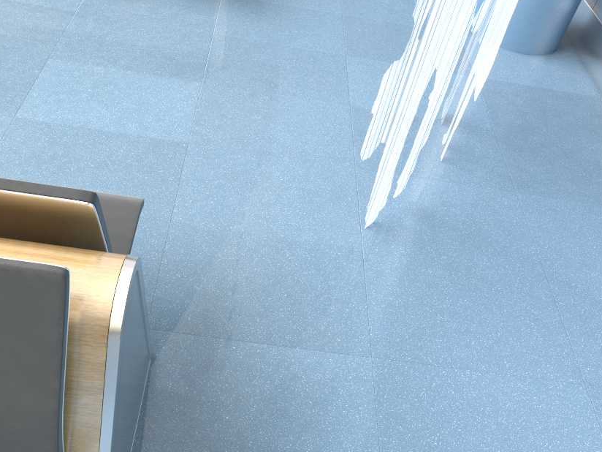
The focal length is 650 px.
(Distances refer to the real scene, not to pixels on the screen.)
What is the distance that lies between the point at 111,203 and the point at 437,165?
5.40 feet

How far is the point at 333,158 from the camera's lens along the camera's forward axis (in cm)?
288

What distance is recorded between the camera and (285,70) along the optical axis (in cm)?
334

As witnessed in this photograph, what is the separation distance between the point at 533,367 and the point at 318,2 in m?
2.63

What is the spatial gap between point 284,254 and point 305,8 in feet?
6.73

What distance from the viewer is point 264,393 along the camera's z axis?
1.98 m

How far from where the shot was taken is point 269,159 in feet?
9.16

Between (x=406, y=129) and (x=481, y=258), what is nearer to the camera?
(x=406, y=129)

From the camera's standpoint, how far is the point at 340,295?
2319mm

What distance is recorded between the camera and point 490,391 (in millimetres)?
2148

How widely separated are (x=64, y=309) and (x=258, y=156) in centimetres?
179

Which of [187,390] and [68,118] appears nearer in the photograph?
[187,390]

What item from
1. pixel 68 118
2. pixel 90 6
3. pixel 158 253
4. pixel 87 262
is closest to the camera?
pixel 87 262

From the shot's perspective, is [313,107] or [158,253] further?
[313,107]

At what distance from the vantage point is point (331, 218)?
2.60 m

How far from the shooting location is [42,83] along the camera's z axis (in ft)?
9.44

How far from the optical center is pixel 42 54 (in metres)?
3.04

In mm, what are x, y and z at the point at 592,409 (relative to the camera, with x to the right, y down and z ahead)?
(948, 596, 2176)

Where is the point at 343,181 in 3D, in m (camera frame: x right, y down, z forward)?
(0.18, -0.19, 2.78)

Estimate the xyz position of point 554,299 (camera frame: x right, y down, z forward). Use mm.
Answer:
(959, 277, 2507)

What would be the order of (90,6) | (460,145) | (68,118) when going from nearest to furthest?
(68,118)
(460,145)
(90,6)

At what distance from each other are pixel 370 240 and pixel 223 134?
0.83 meters

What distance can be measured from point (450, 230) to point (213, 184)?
984mm
